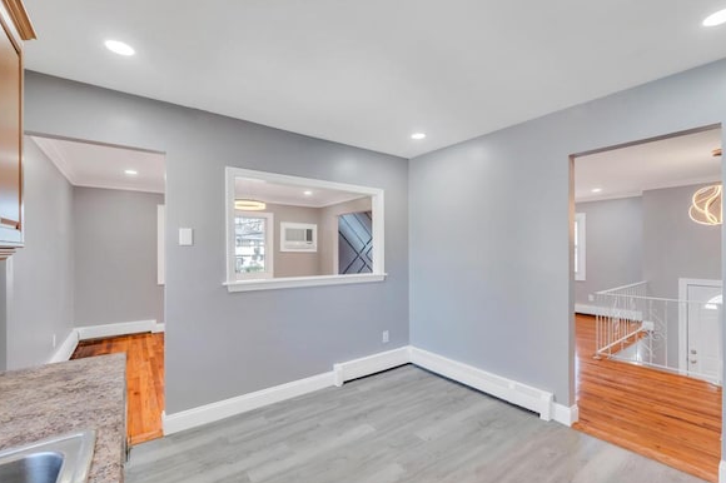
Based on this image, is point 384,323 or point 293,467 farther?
point 384,323

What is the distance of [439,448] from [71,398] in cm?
214

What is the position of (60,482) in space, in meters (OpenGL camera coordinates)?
(-0.71, -0.56, -0.77)

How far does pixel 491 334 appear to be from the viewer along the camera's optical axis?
127 inches

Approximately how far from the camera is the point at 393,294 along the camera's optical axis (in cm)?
396

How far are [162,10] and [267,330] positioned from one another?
237 cm

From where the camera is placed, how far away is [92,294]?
5.16 meters

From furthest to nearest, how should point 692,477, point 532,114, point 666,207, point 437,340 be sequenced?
point 666,207 > point 437,340 > point 532,114 > point 692,477

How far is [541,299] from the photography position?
2.82 metres

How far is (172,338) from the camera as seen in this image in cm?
255

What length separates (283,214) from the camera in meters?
6.95

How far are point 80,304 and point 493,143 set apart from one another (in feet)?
20.3

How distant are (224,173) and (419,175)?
2.20m

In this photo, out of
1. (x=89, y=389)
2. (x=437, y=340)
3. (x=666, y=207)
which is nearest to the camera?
(x=89, y=389)

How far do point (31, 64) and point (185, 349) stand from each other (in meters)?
2.10

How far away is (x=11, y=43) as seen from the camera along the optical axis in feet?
4.08

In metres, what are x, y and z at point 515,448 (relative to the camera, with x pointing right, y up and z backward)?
(1.08, -1.47, -2.30)

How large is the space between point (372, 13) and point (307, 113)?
49.3 inches

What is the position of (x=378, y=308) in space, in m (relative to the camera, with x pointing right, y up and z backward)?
(0.18, -0.78, -3.81)

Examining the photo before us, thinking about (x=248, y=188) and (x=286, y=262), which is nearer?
(x=248, y=188)

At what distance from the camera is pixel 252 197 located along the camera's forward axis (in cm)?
646

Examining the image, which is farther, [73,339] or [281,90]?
[73,339]

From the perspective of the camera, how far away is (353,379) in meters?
3.50
